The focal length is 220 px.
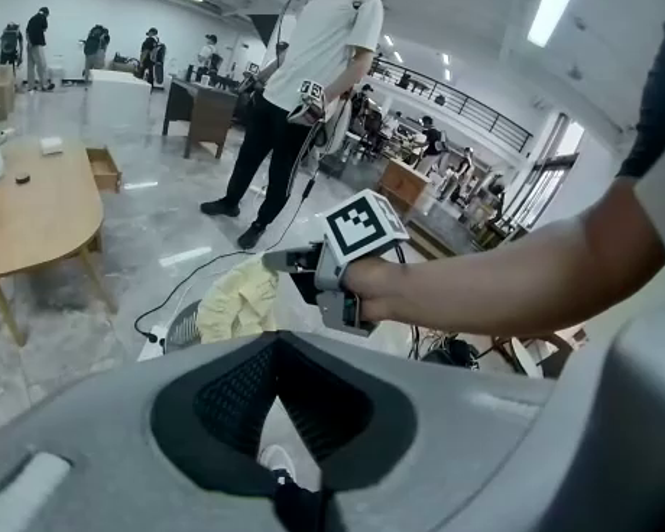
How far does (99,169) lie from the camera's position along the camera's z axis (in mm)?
601

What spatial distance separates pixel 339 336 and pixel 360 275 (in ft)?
3.523

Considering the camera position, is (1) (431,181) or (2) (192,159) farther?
(1) (431,181)

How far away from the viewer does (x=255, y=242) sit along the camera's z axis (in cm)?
135.6

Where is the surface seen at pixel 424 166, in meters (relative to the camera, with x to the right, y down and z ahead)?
(1.695, -1.677, 3.625)

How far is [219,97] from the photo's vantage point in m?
1.521

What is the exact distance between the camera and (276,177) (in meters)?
1.146

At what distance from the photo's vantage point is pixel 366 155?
405.0 centimetres

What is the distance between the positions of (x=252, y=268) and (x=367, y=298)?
18.1 centimetres

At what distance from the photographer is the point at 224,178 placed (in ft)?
5.947

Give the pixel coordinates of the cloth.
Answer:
(239, 298)

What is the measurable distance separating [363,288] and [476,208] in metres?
4.766

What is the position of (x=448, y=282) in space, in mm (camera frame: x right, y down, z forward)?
(121, 20, 228)

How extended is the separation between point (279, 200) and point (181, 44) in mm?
5504

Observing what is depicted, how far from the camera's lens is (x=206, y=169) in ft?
5.792

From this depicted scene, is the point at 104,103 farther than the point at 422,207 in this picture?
No

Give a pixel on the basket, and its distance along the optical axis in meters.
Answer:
[181, 324], 0.613 meters

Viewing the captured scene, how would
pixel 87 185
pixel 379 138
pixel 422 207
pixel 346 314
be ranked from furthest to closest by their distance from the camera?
1. pixel 379 138
2. pixel 422 207
3. pixel 87 185
4. pixel 346 314

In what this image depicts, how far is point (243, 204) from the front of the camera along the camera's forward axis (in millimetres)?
1669
